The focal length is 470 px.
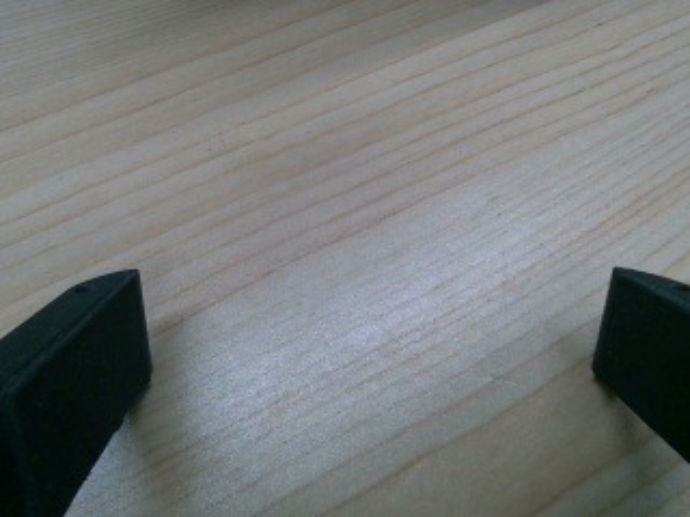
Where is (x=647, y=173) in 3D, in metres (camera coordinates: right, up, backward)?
(0.084, 0.024, -0.134)

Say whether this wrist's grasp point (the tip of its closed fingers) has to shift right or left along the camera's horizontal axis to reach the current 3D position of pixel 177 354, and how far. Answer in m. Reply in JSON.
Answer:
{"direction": "left", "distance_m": 0.041}

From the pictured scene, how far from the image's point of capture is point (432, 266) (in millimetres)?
118

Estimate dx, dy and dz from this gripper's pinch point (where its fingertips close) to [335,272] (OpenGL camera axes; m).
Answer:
(-0.006, 0.004, -0.002)

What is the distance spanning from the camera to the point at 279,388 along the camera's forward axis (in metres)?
0.102

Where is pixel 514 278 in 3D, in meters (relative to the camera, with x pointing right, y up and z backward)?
(0.042, -0.005, -0.118)

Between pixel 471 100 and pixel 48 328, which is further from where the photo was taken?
pixel 471 100

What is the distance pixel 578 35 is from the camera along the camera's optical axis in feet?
0.530

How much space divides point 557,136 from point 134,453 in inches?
5.36

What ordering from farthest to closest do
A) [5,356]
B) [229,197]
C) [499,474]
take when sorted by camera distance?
1. [229,197]
2. [499,474]
3. [5,356]

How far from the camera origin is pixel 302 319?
11.0 cm

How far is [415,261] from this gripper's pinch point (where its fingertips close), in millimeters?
16

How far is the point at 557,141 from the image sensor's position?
0.138 m

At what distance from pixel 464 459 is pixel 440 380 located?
1.7 centimetres

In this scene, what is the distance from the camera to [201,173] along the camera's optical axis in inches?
4.84

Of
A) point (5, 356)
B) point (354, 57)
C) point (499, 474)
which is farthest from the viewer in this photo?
point (354, 57)

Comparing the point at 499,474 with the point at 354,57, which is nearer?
the point at 499,474

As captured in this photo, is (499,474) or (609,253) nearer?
(499,474)

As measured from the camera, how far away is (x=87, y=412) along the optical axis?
67mm

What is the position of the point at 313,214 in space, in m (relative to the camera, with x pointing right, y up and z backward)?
(-0.008, 0.011, -0.121)

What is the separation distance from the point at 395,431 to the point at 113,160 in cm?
10.0

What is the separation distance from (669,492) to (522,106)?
0.105m

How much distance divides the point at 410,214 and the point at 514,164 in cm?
3.5

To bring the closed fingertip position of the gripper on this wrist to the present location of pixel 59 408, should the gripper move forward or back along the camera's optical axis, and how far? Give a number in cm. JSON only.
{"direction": "back", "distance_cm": 5.3}

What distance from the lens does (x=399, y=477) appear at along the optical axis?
9.6 centimetres

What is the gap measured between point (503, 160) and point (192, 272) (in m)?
0.090

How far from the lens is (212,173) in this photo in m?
0.123
